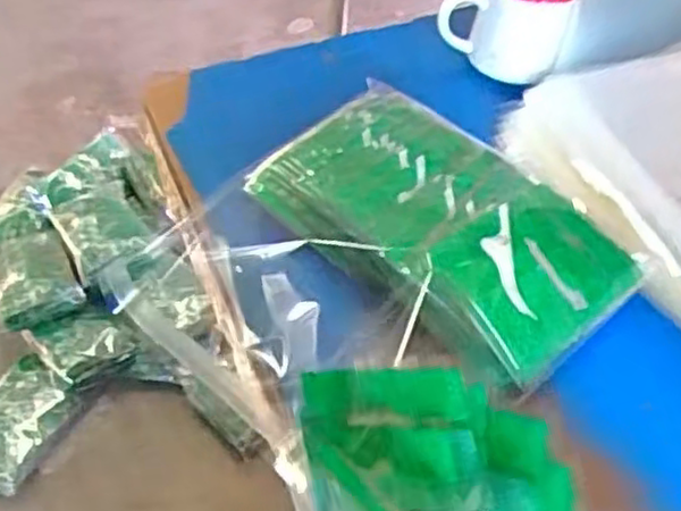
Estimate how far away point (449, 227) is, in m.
0.57
